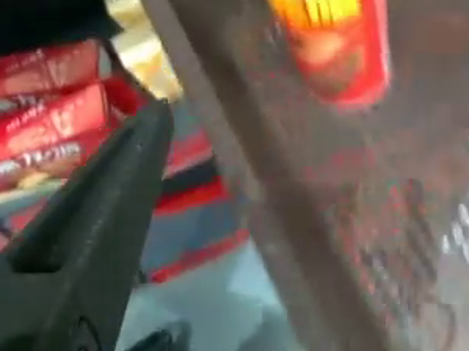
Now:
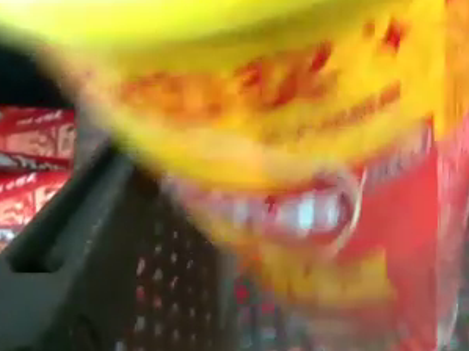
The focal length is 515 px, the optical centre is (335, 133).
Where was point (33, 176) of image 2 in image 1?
[41, 106]
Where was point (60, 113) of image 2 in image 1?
[41, 52]
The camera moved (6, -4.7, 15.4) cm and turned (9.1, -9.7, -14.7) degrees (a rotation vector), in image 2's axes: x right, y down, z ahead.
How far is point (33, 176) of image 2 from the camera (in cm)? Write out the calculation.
Same point in image 1: (41, 106)
Lens distortion: small
With the camera's turn undone = (41, 106) rotated by (-9.1, 9.7, 14.7) degrees = (153, 129)
Shift in x = 153 − 33 = 120 px
Pixels from centre = 153 − 335 = -182 px
Depth = (focal length × move right − pixels from centre × move ahead) ÷ shift = (515 × 6 − (-182) × 15.4) ÷ 120 = (3090 − (-2802.8)) ÷ 120 = 5892.8 ÷ 120 = 49.1 cm
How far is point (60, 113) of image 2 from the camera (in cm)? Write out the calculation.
Same point in image 1: (41, 52)
Lens distortion: small
With the camera's turn undone = (41, 52) rotated by (-9.1, 9.7, 14.7) degrees = (168, 82)
Shift in x = 168 − 60 = 108 px
Pixels from centre = 168 − 335 = -167 px
Depth = (focal length × move right − pixels from centre × move ahead) ÷ shift = (515 × 6 − (-167) × 15.4) ÷ 108 = (3090 − (-2571.8)) ÷ 108 = 5661.8 ÷ 108 = 52.4 cm
